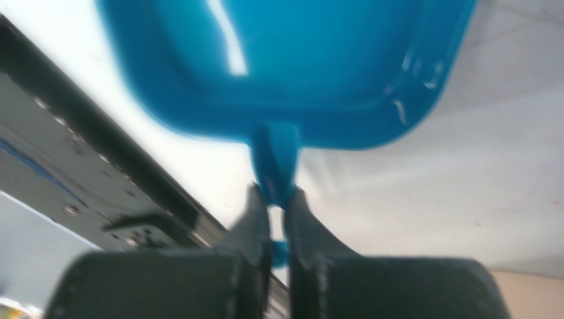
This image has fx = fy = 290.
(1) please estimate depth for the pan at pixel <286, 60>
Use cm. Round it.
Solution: Roughly 12cm.
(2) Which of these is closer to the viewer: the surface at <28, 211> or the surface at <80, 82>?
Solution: The surface at <80, 82>.
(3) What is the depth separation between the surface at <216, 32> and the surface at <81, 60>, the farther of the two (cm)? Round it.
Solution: Roughly 2cm.
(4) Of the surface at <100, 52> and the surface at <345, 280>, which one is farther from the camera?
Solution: The surface at <100, 52>.
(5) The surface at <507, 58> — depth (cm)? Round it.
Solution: Roughly 12cm.
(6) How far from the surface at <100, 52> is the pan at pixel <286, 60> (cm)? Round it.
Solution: Roughly 9cm.
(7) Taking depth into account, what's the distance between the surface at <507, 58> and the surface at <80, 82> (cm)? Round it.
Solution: Roughly 20cm.
